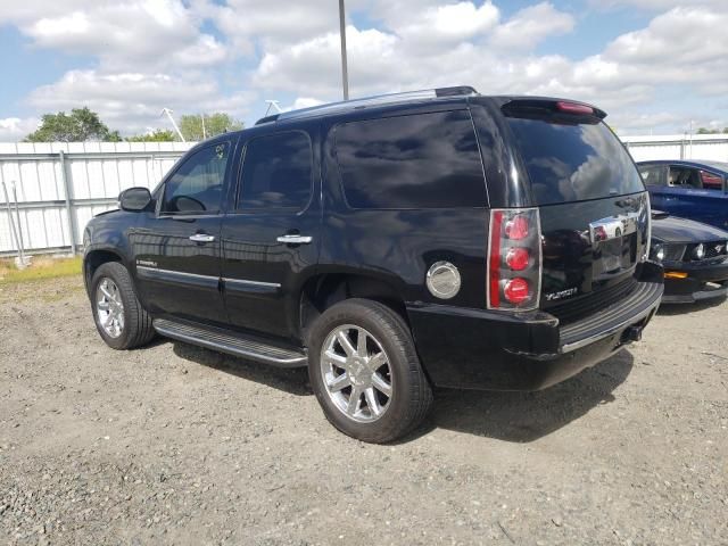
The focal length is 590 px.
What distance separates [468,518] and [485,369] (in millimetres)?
707

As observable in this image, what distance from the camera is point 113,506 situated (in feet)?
9.67

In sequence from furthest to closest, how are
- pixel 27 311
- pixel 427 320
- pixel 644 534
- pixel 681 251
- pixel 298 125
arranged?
pixel 27 311, pixel 681 251, pixel 298 125, pixel 427 320, pixel 644 534

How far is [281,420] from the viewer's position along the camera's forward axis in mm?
3906

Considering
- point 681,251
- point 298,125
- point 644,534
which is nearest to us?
point 644,534

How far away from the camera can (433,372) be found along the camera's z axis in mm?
3166

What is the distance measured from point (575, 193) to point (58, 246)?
42.2ft

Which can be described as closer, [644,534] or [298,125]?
[644,534]

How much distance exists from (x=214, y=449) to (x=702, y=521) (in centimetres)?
254

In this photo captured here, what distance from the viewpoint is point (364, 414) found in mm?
3545

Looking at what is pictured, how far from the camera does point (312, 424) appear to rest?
3.81m

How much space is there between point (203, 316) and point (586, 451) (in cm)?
286

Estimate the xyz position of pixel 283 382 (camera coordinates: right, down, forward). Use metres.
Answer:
(-0.62, 0.85, 4.60)

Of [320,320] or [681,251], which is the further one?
[681,251]

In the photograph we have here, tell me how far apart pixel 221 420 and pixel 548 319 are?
2266 millimetres

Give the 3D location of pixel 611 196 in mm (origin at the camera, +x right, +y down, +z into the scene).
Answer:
(1465, -455, 3516)

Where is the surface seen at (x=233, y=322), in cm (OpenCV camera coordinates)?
(-95, 36, 432)

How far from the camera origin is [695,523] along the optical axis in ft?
8.57

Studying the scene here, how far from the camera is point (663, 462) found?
10.3 feet

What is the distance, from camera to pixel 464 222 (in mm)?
2932

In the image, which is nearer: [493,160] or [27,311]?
[493,160]

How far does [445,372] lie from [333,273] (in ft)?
2.94

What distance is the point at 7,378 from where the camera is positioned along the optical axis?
5004 millimetres
